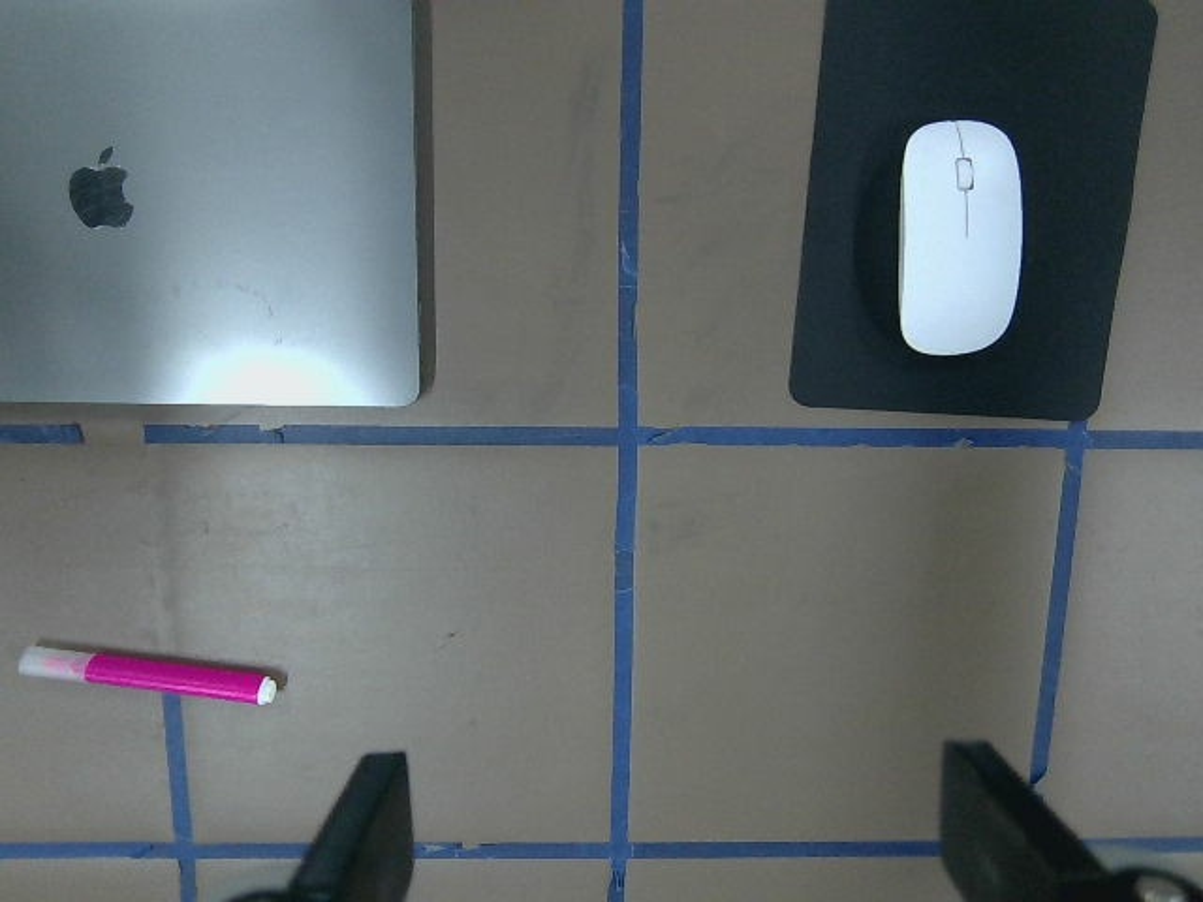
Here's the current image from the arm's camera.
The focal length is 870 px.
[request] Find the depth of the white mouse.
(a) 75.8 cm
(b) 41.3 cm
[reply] (b) 41.3 cm
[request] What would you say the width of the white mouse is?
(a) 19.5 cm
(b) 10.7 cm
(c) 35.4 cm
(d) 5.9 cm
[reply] (d) 5.9 cm
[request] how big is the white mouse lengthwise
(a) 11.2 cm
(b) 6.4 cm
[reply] (a) 11.2 cm
